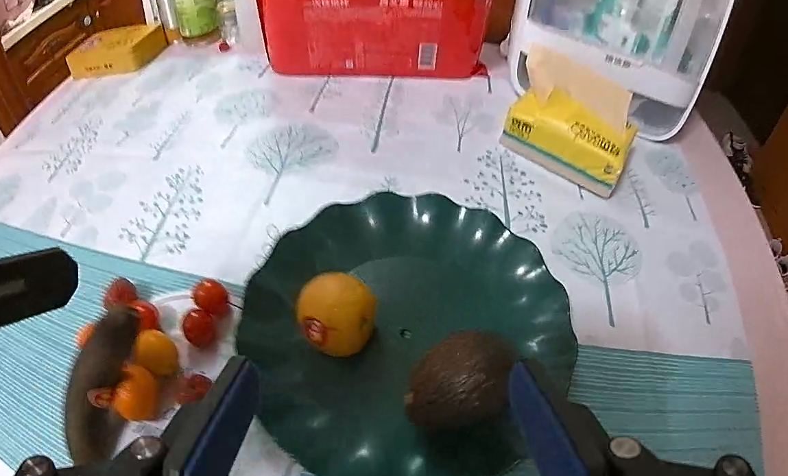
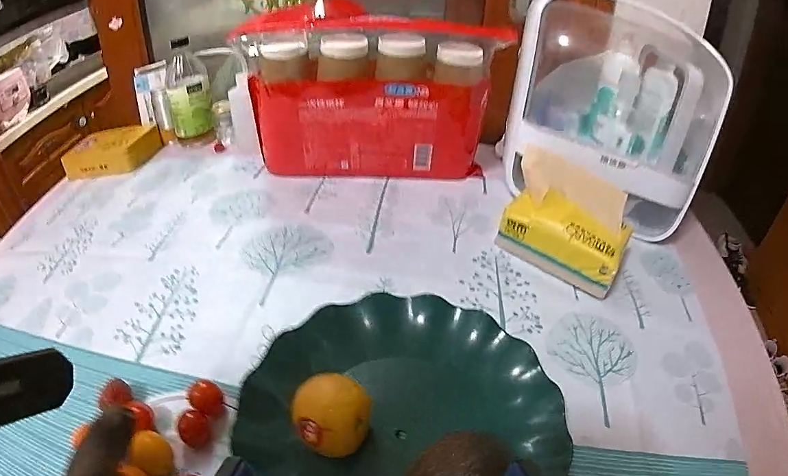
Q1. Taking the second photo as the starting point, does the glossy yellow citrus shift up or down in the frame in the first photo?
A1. Up.

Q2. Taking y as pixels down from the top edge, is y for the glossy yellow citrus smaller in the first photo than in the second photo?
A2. Yes.

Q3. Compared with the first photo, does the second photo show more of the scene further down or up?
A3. Up.

